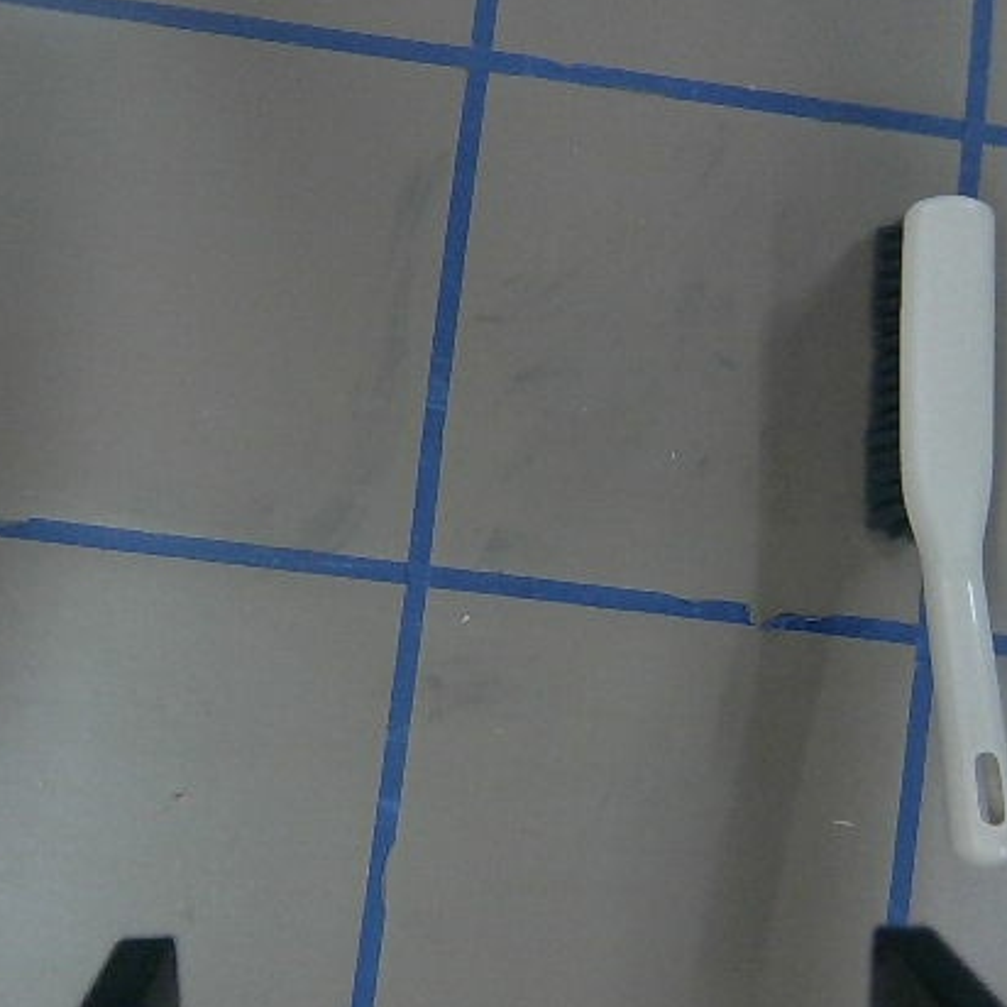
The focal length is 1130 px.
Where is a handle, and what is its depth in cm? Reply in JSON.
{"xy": [971, 719], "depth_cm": 45.6}
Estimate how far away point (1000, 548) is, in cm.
53.0
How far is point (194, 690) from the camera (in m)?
0.50
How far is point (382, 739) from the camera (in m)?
0.51
